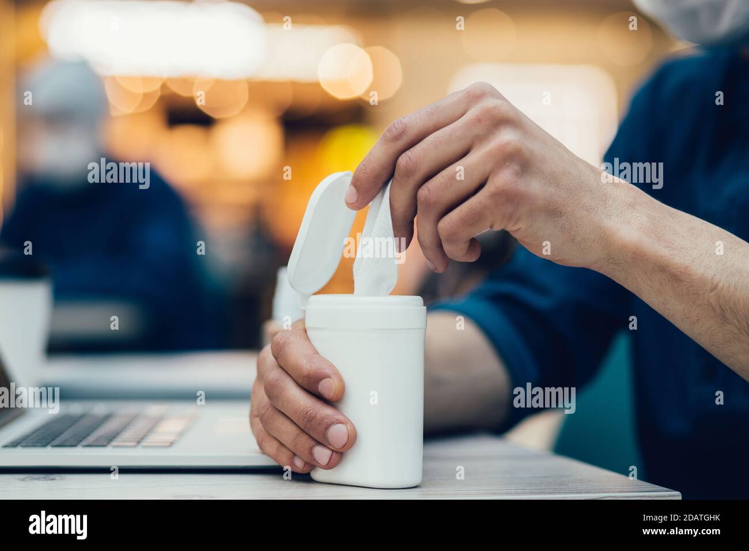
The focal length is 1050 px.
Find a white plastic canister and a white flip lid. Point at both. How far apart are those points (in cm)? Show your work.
White plastic canister: at (362, 350), depth ≈ 52.2 cm
White flip lid: at (321, 237), depth ≈ 56.8 cm
Gap in the image plane ≈ 6.2 cm
Depth gap = 56.8 − 52.2 = 4.6 cm
Distance = √(gap in the image plane² + depth gap²) = √(6.2² + 4.6²) = 7.7 cm
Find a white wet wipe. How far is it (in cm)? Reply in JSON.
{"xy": [376, 251], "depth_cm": 55.4}
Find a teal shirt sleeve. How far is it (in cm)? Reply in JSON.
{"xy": [545, 321], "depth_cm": 81.7}
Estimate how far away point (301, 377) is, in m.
0.532
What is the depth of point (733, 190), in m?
0.768
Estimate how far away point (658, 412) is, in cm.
81.5
